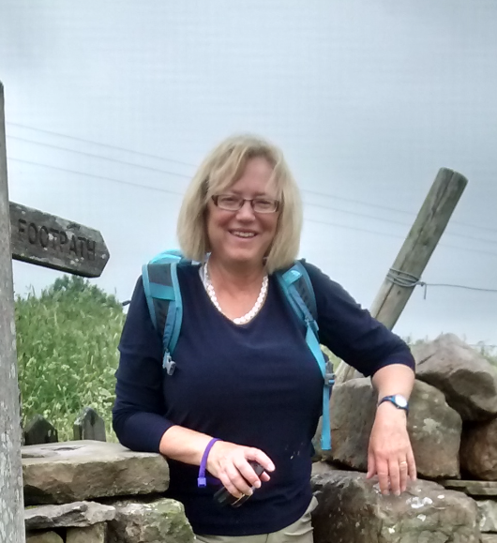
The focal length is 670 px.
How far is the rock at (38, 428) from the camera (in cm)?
230.1
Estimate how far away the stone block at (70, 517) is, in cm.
137.3
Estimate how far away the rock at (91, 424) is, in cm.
252.5
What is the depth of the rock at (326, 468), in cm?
221.1
